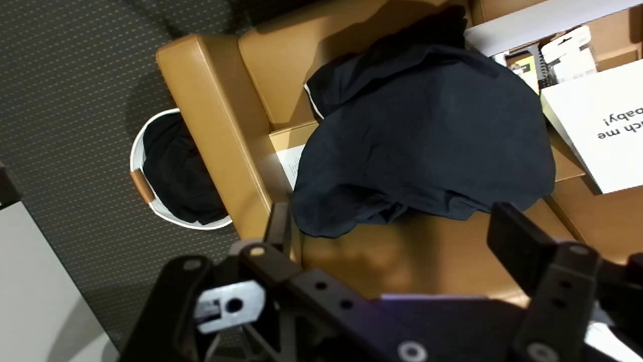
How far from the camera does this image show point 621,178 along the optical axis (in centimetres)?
72.7

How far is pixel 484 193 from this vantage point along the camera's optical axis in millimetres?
761

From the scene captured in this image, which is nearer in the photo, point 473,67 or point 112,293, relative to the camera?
point 473,67

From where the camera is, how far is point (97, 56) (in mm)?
1327

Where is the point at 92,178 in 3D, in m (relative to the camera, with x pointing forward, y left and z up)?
(1.476, 0.923, 0.015)

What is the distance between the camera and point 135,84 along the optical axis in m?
1.354

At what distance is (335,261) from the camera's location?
2.907 ft

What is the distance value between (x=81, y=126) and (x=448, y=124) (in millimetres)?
1358

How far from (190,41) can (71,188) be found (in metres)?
1.138

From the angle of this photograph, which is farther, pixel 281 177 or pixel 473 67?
pixel 281 177

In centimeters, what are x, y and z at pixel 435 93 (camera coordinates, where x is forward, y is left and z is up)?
(71.2, -21.6, 17.0)

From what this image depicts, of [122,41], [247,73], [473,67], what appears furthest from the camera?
[122,41]

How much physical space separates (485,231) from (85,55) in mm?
1430

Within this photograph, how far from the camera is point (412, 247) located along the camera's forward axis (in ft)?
2.732

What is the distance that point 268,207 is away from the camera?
821 mm

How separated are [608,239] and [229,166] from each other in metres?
0.757

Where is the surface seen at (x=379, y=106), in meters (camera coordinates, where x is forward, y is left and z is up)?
(0.770, -0.117, 0.157)

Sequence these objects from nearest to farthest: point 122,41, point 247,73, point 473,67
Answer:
point 473,67 → point 247,73 → point 122,41

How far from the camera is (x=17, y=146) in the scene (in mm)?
1445

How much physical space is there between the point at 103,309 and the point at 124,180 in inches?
26.14

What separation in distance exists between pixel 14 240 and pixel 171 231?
0.576 m

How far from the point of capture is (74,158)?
57.17 inches

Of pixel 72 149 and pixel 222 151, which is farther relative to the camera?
pixel 72 149
